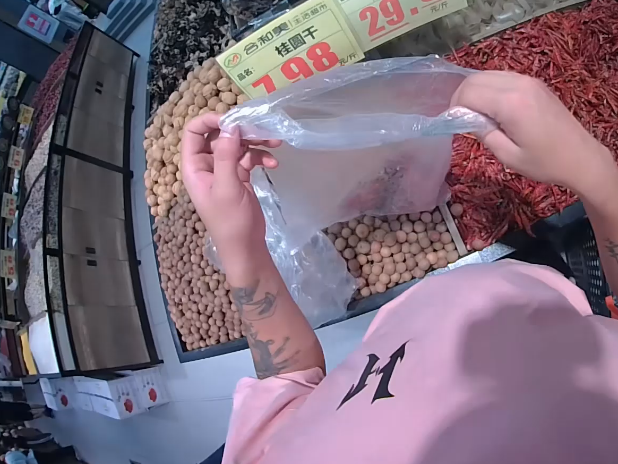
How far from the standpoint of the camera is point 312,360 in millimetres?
396

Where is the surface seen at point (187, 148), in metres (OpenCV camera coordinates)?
(-0.106, -0.067, 0.257)

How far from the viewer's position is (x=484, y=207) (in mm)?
513

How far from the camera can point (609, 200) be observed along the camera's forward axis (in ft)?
0.585

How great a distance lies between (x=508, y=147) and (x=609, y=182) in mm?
100

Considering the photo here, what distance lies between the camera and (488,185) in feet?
1.670

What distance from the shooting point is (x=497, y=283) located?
34.8cm

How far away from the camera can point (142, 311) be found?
2383 millimetres

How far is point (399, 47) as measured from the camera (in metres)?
0.572

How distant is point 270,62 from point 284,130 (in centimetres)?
30.6

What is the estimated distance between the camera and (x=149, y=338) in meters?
2.316

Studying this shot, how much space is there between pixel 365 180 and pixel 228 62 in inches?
11.81

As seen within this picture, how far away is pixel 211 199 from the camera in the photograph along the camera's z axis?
254 millimetres

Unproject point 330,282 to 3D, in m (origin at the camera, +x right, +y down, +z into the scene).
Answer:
(0.039, 0.092, 0.590)

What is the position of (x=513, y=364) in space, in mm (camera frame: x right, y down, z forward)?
(151, 108, 200)

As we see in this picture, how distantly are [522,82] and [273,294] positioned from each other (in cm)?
30.0

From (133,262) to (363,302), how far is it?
2.526 m

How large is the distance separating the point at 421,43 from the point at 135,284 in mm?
2681
